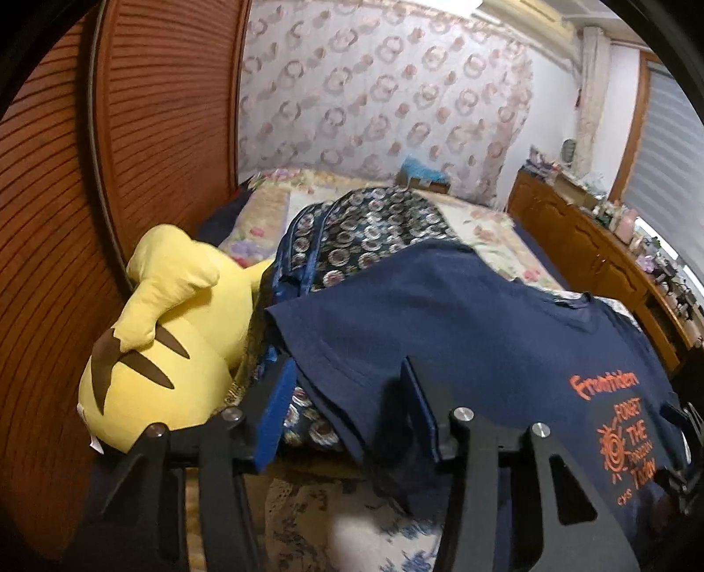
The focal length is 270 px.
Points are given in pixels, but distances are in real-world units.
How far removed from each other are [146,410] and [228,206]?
0.806 m

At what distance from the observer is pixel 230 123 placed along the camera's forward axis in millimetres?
830

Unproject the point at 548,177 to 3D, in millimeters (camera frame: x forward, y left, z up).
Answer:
(1503, -1517, 874)

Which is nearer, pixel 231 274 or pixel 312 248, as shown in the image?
pixel 312 248

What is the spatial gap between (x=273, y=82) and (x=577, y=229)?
2.280 m

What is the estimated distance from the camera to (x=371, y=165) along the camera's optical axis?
187.1cm

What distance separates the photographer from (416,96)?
4.977ft

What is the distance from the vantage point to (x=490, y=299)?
7.18 inches

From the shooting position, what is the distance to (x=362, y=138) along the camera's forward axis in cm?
173.5

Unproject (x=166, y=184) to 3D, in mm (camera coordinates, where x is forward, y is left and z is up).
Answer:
(529, 461, 275)

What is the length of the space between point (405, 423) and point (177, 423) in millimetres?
285

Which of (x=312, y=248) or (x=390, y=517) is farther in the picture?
(x=312, y=248)

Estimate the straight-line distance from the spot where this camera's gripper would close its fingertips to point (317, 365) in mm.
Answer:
16

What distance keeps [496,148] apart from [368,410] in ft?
7.555

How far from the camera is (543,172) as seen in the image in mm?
1570

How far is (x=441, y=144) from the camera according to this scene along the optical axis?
5.743 ft

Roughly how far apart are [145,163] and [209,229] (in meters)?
0.317

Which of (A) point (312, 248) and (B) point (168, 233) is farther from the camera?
(B) point (168, 233)

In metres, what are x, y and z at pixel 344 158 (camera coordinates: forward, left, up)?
(1.832, 0.032, 0.998)

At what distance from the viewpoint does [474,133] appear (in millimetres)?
1652

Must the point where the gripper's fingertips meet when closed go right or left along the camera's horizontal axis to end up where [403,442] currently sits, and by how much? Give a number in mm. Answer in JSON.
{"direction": "right", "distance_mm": 24}

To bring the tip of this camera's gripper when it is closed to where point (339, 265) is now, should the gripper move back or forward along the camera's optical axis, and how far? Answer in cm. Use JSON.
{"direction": "forward", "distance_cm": 6.7}

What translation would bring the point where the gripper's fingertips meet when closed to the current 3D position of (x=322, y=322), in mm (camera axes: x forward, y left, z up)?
(25, 15, 18)

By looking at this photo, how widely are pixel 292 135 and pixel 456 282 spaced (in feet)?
6.393

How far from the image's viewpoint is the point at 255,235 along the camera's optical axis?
0.711m

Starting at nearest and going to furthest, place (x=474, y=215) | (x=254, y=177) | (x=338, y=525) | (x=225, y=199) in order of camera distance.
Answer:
(x=338, y=525) → (x=225, y=199) → (x=254, y=177) → (x=474, y=215)

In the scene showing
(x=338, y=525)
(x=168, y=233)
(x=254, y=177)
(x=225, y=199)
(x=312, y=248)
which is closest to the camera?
(x=338, y=525)
